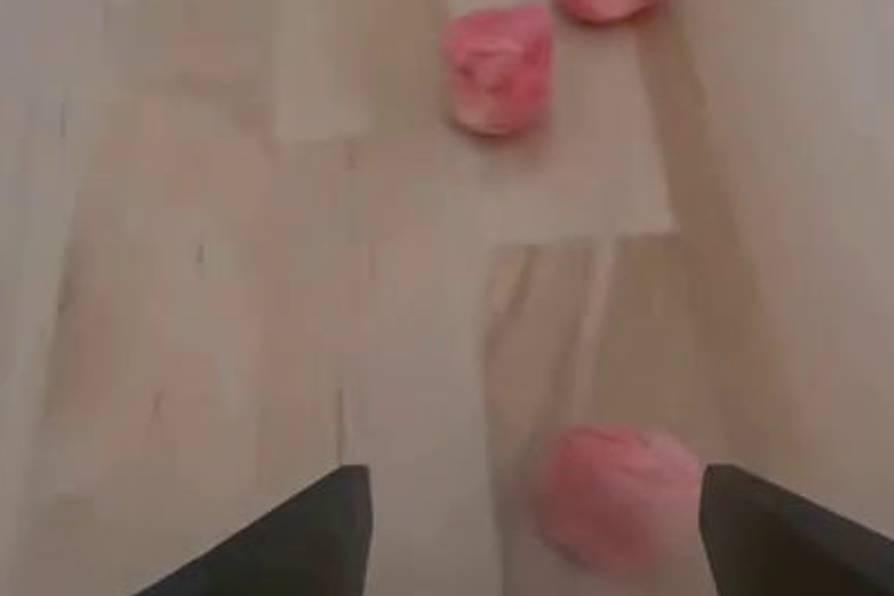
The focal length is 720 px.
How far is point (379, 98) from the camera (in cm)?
17.7
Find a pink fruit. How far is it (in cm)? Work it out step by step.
Pixel: (497, 47)
Endpoints: (494, 9), (508, 133)
Span in the image = √((508 − 494)² + (133 − 9)²) = 125 px
True span ≈ 2.7 cm
Distance from the camera = focal length × true span ÷ span in the image = 720 × 2.7 ÷ 125 = 15.6 cm
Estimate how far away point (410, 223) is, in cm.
16.3
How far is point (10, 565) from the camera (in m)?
0.14
